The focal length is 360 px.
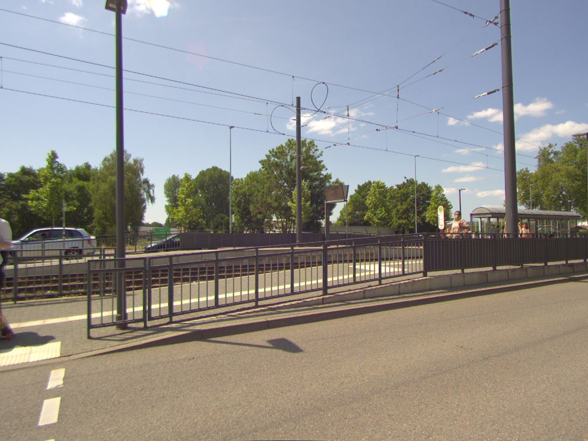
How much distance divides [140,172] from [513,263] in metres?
57.7

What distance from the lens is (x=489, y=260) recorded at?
976 cm

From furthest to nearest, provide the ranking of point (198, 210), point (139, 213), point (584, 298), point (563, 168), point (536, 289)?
point (563, 168) → point (139, 213) → point (198, 210) → point (536, 289) → point (584, 298)

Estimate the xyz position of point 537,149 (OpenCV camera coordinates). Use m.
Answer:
(46.60, -13.19, 70.73)

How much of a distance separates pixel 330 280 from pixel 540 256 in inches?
308

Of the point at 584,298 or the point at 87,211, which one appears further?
the point at 87,211

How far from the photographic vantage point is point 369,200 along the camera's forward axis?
50640 millimetres

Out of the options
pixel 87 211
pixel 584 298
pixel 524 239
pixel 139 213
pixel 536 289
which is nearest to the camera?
pixel 584 298

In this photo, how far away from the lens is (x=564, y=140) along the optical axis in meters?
68.7

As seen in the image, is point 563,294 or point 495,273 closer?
point 563,294

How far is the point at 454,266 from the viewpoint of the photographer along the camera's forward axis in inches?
377

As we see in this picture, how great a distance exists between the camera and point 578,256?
43.9 ft

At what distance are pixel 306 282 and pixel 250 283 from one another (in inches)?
46.4

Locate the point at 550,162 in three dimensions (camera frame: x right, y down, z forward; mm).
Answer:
(47434, -10363, 68292)

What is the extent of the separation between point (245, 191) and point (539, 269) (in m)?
54.8

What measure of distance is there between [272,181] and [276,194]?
6.30 meters

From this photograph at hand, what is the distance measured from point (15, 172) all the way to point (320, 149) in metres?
43.4

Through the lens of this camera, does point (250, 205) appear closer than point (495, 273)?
No

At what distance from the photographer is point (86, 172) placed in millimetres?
67142

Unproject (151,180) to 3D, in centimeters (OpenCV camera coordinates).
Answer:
(-2372, -627, 5949)

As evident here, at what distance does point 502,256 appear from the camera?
33.3 feet

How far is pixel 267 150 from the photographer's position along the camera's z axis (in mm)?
57876

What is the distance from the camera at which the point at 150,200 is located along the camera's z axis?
5862cm
